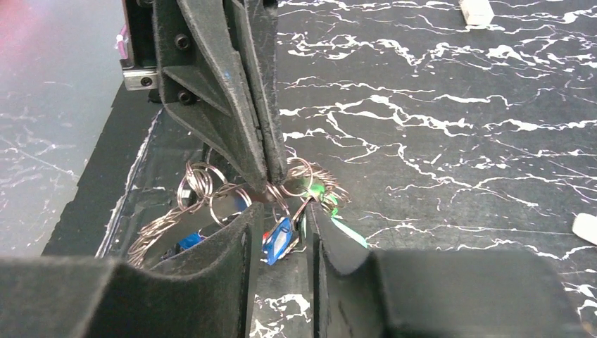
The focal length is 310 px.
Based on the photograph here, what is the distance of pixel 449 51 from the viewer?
0.402 metres

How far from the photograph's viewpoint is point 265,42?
5.31 inches

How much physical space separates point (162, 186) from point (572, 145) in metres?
0.432

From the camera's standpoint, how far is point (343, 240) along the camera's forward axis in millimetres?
93

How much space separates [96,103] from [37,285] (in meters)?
0.406

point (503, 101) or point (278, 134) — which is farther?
point (503, 101)

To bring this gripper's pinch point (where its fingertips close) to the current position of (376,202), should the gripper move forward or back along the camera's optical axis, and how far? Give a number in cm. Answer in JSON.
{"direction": "forward", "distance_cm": 14.3}

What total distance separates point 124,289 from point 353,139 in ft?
1.011

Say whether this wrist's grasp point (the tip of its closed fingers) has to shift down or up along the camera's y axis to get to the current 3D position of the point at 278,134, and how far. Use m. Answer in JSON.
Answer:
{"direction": "up", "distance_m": 0.034}

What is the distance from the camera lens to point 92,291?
0.032 meters

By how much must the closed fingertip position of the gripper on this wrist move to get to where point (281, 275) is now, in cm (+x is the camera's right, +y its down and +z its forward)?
(-0.7, 7.0, 11.0)

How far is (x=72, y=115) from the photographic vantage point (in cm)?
35.5

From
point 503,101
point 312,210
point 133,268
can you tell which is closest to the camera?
point 133,268

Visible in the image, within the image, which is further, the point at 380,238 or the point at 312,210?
the point at 380,238

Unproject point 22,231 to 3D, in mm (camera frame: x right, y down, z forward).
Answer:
(-258, 55, 282)

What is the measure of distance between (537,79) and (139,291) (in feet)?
1.568

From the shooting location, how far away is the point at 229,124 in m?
0.140

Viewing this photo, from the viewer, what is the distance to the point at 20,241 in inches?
10.89

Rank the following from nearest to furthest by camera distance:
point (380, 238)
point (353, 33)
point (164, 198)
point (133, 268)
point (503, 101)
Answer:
point (133, 268) → point (380, 238) → point (164, 198) → point (503, 101) → point (353, 33)

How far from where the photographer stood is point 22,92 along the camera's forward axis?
1.235 ft

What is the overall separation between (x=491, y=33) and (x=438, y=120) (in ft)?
0.622

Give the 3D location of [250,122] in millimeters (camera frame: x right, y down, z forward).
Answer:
(-21, -21, 130)

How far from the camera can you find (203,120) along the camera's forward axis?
16.0 cm

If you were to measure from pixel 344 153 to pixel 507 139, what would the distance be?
0.586ft

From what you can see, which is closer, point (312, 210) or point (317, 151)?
point (312, 210)

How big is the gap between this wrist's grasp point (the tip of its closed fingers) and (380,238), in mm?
155

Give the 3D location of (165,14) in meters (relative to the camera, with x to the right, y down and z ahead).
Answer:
(-0.059, -0.070, 0.135)
